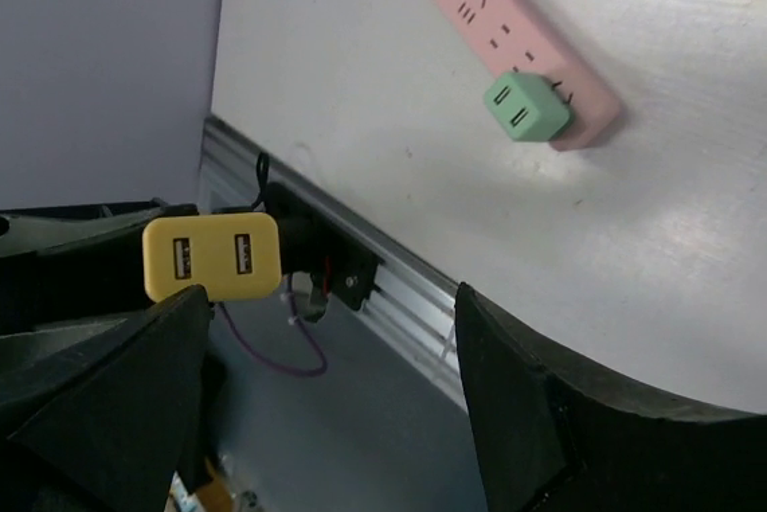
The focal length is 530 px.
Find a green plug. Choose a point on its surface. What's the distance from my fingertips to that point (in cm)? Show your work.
Where the fingertips would meet: pixel (329, 296), depth: about 14.9 cm
Green plug: pixel (527, 106), depth: about 31.0 cm
Forward = object depth - fingertip depth = 31.0 - 14.9 = 16.1 cm
Right of the fingertips: about 11.1 cm
Down from the fingertips: about -9.2 cm
Distance = sqrt(forward^2 + right^2 + down^2) = sqrt(16.1^2 + 11.1^2 + (-9.2)^2) = 21.6 cm
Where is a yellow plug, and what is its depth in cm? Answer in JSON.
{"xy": [211, 256], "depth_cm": 15.8}
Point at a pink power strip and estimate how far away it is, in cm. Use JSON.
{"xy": [512, 8], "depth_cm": 35.8}
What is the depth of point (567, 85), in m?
0.337
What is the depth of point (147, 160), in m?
0.753
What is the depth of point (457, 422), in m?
0.478
